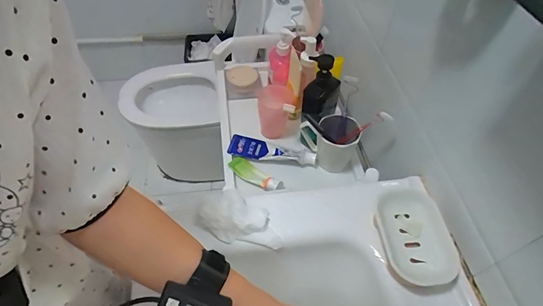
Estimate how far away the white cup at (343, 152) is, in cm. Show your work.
Endpoints: (338, 114), (338, 172)
Actual size: about 12.0 cm
Size in pixels = 172 - 114 = 58 px
Focal length: about 330 px
Depth = focal length * actual size / size in pixels = 330 * 12.0 / 58 = 68.3 cm
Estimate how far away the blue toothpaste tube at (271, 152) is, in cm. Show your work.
Endpoints: (229, 143), (315, 162)
Actual size: about 19.3 cm
Size in pixels = sqrt((315 - 229)^2 + (162 - 143)^2) = 88 px
Depth = focal length * actual size / size in pixels = 330 * 19.3 / 88 = 72.4 cm
